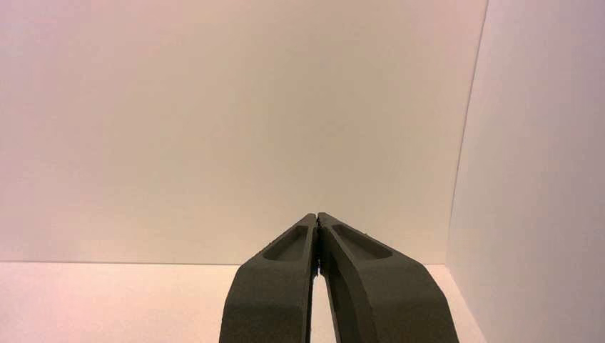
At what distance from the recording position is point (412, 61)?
1.283ft

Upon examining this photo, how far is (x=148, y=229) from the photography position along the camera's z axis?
0.50 m

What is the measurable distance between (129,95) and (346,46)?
30.0 cm

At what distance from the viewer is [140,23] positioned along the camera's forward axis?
0.38 m

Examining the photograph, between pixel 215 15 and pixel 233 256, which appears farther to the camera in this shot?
pixel 233 256

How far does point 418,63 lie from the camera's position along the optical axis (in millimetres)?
392

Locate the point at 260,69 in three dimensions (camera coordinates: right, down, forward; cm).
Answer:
(-5.2, -13.5, 39.8)

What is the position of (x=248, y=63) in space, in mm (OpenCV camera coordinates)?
(-67, -141, 395)

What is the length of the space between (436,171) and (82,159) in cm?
53.2

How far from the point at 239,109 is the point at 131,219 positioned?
0.26m

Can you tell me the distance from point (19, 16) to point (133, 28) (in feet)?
0.48

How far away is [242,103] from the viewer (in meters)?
0.41

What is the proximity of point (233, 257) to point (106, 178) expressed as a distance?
0.24 metres

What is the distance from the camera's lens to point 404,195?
462mm

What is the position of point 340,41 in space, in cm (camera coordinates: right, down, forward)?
(5.1, -16.6, 38.3)

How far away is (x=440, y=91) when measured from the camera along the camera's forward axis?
1.327ft

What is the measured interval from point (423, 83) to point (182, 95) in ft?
1.07

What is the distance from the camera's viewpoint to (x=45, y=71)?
0.41 metres

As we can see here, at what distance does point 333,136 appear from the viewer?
16.95 inches
